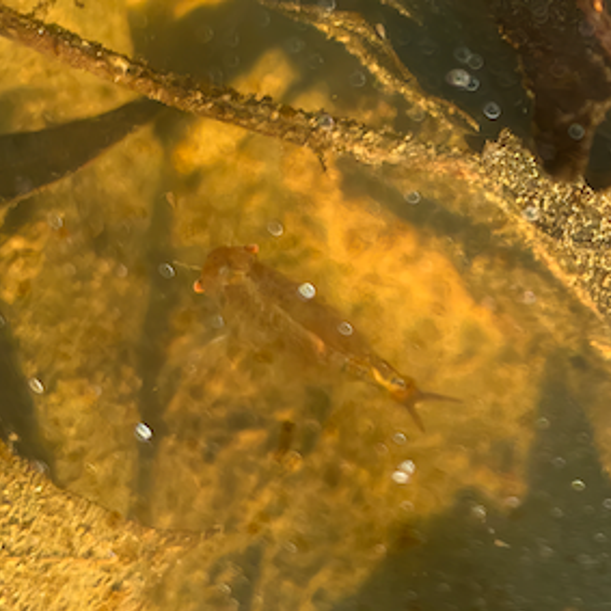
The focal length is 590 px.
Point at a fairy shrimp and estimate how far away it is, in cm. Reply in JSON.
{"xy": [301, 320], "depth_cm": 3.9}
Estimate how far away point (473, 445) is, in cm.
3.9
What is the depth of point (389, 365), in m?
0.039
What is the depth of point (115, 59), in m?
0.037
